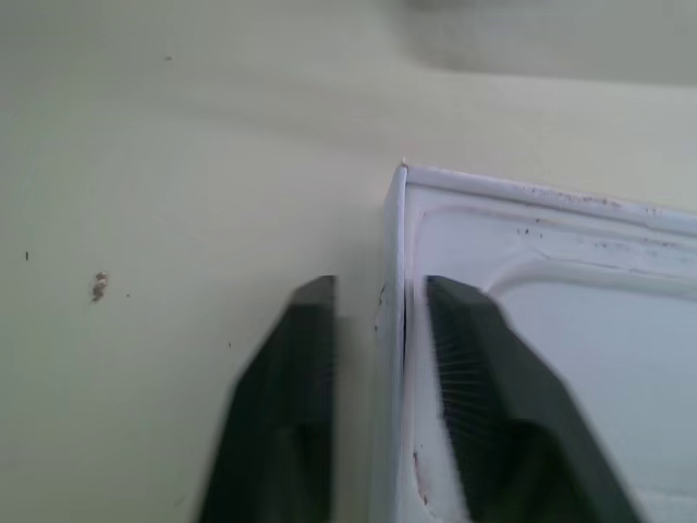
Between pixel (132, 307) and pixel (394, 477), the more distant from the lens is pixel (132, 307).
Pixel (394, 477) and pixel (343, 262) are 5.5 centimeters apart.
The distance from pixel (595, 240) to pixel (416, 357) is 6.4 centimeters.
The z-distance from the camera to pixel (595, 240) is 11.8 centimeters.
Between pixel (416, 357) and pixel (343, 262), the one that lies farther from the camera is pixel (343, 262).
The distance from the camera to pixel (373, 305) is 10.7 centimeters.
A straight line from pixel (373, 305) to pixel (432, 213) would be 2.9 centimeters long.
